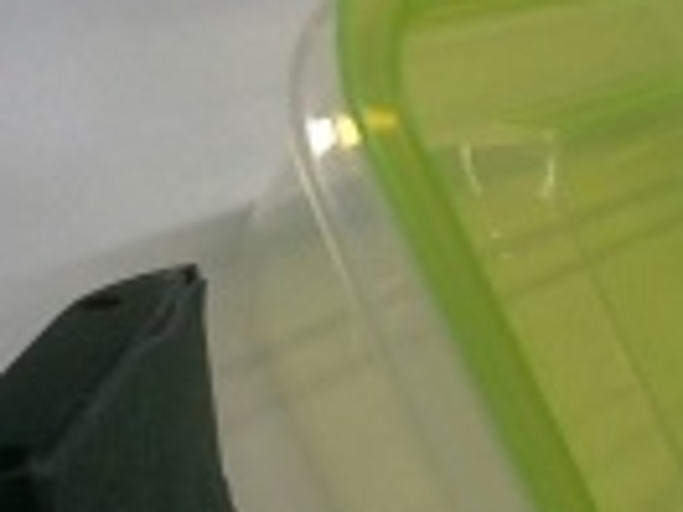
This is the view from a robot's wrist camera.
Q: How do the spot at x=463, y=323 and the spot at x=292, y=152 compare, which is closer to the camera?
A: The spot at x=463, y=323.
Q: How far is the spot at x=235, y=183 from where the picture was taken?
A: 15.1 cm.
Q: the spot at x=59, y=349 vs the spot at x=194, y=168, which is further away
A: The spot at x=194, y=168.
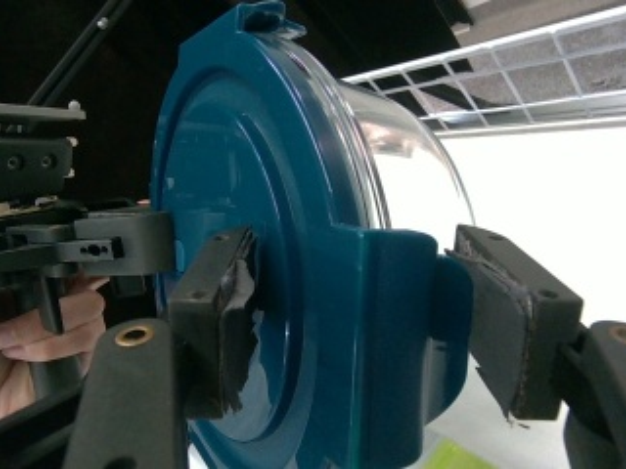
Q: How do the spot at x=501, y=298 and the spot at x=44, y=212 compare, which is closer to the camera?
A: The spot at x=501, y=298.
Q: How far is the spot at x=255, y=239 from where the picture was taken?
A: 10.3 cm.
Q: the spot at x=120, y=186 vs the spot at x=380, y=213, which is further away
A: The spot at x=120, y=186.
